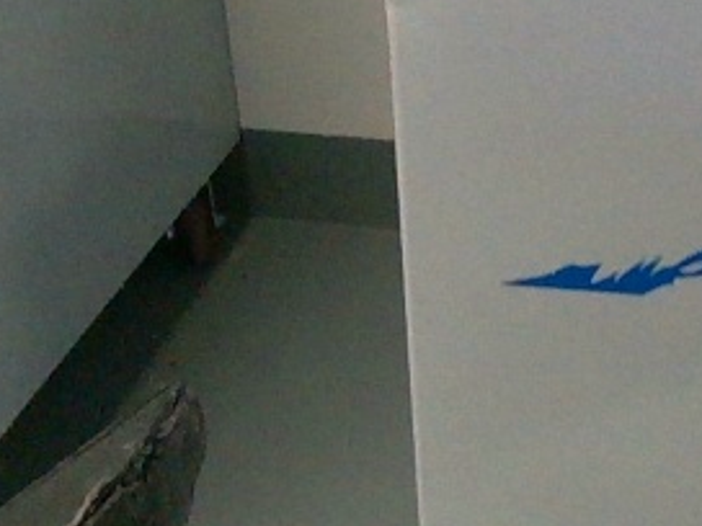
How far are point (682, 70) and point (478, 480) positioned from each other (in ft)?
0.551

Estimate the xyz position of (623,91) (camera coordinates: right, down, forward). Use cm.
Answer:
(7.1, -4.5, 26.1)

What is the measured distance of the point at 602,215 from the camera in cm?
28.2

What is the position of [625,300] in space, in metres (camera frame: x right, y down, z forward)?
(0.081, 0.011, 0.297)

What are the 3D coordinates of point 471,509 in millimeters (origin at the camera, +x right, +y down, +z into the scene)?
(43, 88, 369)

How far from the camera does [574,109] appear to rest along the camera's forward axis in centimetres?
26.8

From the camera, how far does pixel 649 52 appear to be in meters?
0.253

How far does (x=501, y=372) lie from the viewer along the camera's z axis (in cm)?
32.6

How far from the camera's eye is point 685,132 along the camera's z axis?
0.261 meters

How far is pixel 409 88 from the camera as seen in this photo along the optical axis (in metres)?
0.279

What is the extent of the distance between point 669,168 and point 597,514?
139 millimetres

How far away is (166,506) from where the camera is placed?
9.5 cm

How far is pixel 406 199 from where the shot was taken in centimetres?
29.8

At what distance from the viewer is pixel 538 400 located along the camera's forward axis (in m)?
0.328

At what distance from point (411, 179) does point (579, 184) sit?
0.048 metres

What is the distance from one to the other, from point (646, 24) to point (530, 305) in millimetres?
95
